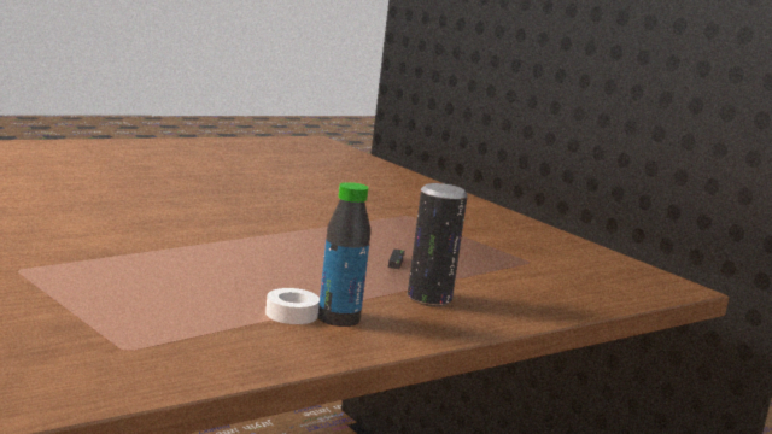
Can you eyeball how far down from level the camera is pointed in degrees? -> 15
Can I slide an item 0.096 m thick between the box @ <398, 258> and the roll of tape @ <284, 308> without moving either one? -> yep
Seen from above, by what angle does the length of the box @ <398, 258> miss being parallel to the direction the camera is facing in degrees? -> 5
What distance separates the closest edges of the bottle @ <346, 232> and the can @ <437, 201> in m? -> 0.085
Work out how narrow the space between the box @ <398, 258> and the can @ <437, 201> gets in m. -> 0.077
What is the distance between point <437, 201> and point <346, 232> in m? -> 0.130
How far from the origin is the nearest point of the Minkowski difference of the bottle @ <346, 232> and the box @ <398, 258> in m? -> 0.173
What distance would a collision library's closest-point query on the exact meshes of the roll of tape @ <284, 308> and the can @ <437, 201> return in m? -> 0.123
